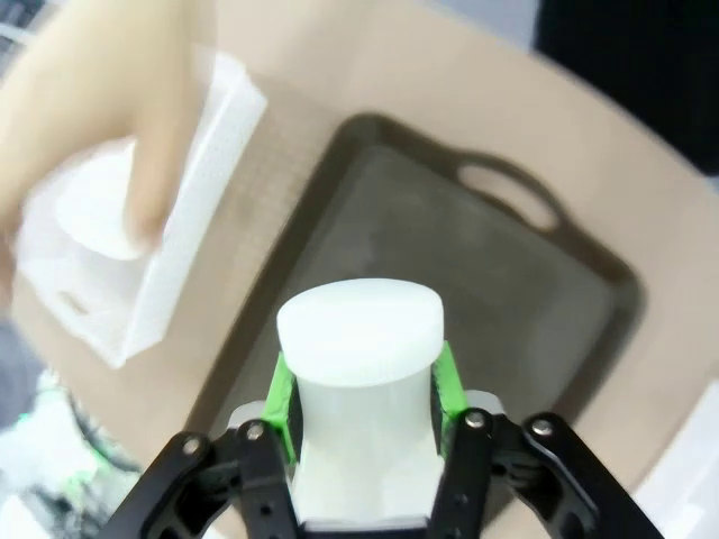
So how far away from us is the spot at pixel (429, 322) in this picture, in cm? Looks like 12.3 cm.
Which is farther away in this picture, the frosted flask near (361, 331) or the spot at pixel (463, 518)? Farther: the frosted flask near (361, 331)
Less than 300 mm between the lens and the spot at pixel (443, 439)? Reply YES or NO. YES
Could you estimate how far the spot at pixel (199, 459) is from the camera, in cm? That's 9.1 cm.
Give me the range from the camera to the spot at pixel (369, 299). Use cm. 14.0 cm.
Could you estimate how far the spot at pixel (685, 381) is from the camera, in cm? Close to 28.5 cm.
